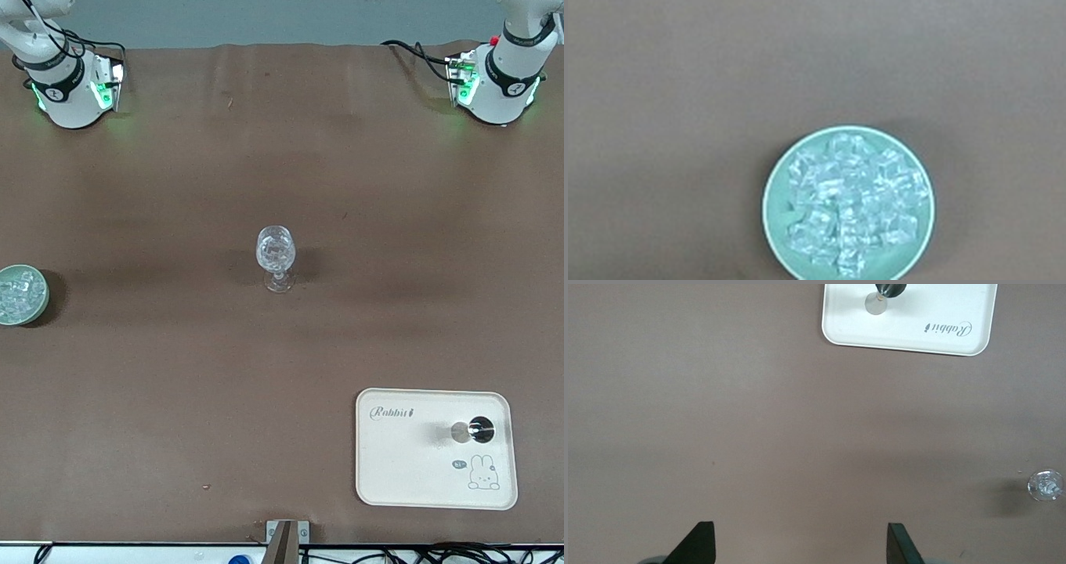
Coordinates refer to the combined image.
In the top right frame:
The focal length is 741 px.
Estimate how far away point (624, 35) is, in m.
0.613
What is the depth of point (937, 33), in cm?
62.3
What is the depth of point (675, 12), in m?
0.614
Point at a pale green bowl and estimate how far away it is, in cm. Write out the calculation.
Position in the image: (847, 208)
Edge pixels: (763, 210), (935, 210)
Size in the image = 935 - 763 = 172 px
Actual size ~ 13.6 cm
Depth = focal length * actual size / size in the image = 741 * 13.6 / 172 = 58.6 cm
